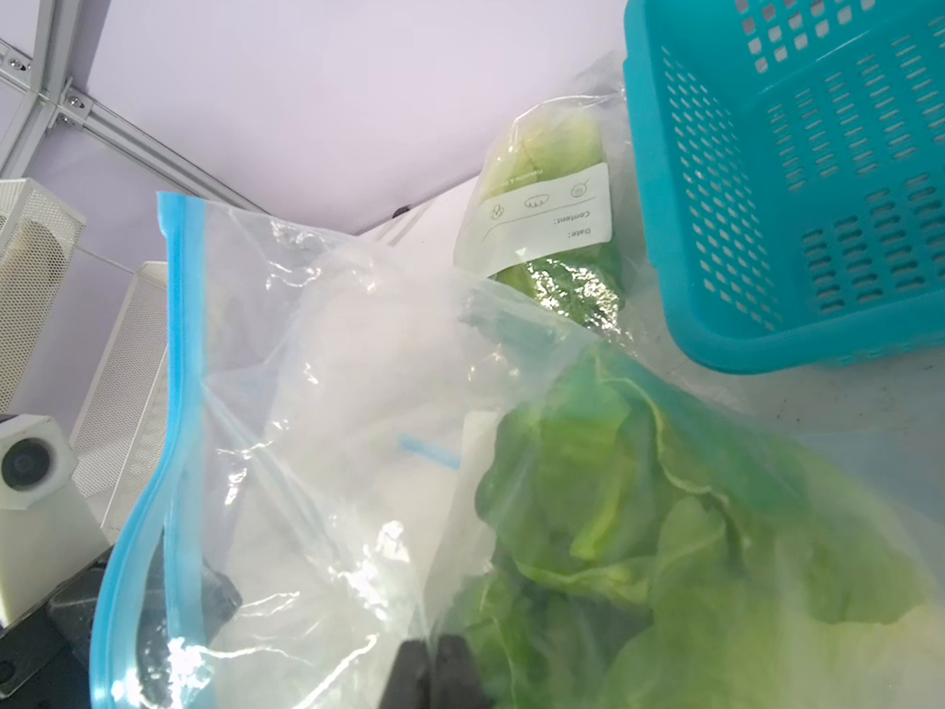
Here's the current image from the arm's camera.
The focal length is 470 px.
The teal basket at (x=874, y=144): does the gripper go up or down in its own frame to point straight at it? up
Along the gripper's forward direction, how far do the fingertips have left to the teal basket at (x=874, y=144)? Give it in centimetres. 23.7 cm
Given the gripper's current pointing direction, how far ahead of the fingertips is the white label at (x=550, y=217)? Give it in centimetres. 24.3 cm
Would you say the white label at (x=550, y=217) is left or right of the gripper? right
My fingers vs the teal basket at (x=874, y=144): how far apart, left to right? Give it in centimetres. 25.1 cm right
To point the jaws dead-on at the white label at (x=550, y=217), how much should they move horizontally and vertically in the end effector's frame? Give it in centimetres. 7.3 cm right, 4.9 cm up
